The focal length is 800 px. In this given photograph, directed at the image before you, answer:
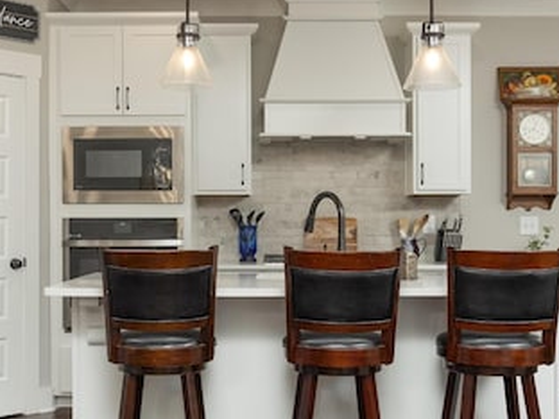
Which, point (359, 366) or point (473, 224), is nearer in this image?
point (359, 366)

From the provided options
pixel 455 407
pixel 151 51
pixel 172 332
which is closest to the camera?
pixel 172 332

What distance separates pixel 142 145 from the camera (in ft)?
15.8

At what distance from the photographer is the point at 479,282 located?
277cm

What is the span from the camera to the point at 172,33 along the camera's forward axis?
488 centimetres

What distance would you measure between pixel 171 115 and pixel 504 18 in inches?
95.9

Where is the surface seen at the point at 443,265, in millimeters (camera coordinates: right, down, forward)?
(960, 335, 4805)

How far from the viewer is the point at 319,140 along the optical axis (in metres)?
5.46

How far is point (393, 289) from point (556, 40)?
3.60 metres

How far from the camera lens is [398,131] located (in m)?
5.11

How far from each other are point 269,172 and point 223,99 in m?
0.64

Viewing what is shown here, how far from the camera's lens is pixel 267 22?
5.47 m

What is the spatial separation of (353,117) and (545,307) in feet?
8.13

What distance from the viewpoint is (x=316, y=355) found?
2716mm

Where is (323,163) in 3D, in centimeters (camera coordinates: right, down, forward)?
(29, -31, 547)

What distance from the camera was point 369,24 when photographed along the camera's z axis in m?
5.14

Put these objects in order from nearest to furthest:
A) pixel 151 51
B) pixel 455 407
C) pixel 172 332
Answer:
pixel 172 332
pixel 455 407
pixel 151 51

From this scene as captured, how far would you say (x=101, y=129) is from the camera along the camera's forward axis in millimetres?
4798

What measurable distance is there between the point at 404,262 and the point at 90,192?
2.30m

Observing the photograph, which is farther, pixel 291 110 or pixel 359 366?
pixel 291 110

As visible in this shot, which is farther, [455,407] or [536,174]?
[536,174]

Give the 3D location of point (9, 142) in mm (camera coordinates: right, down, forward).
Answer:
(-1566, -391, 4540)

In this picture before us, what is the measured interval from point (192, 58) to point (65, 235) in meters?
1.74
